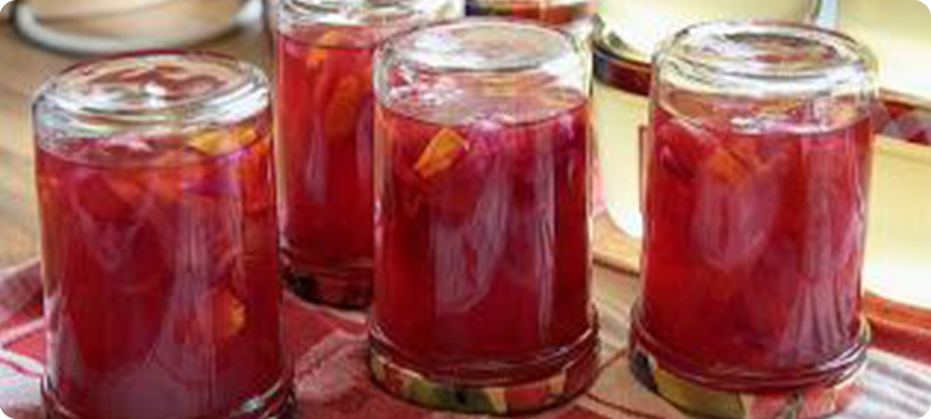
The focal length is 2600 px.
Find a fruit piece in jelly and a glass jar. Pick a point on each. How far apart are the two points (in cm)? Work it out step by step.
Fruit piece in jelly: at (223, 141), depth ≈ 75.0 cm
Glass jar: at (483, 218), depth ≈ 77.3 cm
Difference in the image plane ≈ 7.9 cm
Depth difference = 77.3 - 75.0 = 2.3 cm
Straight-line distance = sqrt(difference in the image plane^2 + depth difference^2) = sqrt(7.9^2 + 2.3^2) = 8.2 cm
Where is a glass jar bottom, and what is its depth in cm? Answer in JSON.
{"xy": [486, 395], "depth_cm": 79.2}
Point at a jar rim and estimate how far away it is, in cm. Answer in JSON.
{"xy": [157, 89], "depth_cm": 76.3}
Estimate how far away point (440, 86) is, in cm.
78.2
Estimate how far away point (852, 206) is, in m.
0.778
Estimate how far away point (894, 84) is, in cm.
84.3
